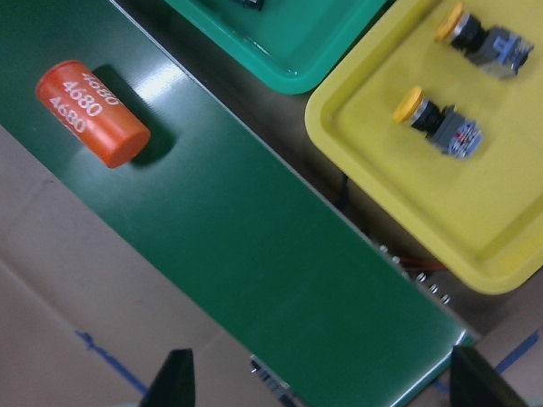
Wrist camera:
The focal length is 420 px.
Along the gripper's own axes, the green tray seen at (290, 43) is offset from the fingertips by 1 cm left, 19 cm up and 27 cm forward.
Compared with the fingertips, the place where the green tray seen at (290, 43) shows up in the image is higher.
